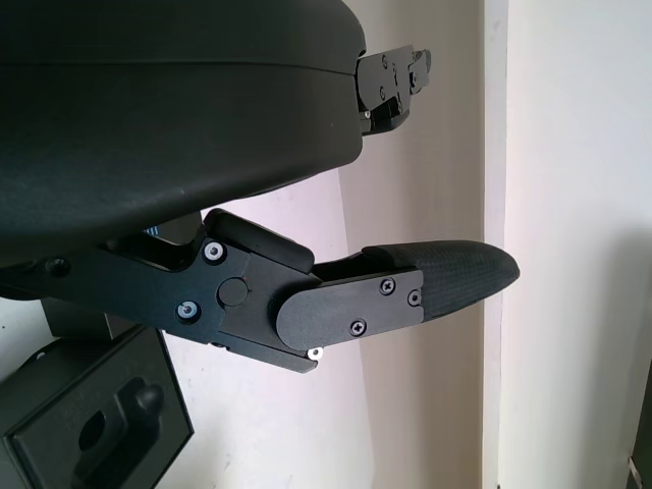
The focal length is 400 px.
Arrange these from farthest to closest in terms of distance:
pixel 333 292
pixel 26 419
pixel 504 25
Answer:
pixel 504 25
pixel 26 419
pixel 333 292

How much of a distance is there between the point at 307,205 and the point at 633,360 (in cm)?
47.0

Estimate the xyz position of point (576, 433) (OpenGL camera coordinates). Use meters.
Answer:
(0.364, -0.280, -0.574)

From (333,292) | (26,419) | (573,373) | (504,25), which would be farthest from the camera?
(573,373)

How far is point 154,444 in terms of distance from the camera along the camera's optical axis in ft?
0.623

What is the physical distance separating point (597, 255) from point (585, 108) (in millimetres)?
175

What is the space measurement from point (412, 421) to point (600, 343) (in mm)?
288

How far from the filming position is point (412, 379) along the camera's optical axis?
1.948 feet

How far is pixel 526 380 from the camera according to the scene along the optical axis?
1.846 ft

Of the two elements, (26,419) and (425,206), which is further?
(425,206)

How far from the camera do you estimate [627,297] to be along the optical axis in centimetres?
48.9

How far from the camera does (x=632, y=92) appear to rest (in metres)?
0.414

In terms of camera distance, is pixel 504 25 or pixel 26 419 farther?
pixel 504 25

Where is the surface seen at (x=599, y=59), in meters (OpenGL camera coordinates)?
(0.284, 0.188, -0.410)

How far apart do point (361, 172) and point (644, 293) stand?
14.79 inches

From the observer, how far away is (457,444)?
609mm

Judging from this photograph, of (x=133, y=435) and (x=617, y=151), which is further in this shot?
(x=617, y=151)

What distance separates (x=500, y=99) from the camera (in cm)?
40.7

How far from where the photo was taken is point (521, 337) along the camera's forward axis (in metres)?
0.541

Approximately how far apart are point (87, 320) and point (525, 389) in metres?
0.581

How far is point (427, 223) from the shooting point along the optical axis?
49.6 cm

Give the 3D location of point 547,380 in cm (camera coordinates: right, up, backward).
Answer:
(31.1, -19.6, -55.5)

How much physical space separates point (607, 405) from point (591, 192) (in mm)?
311
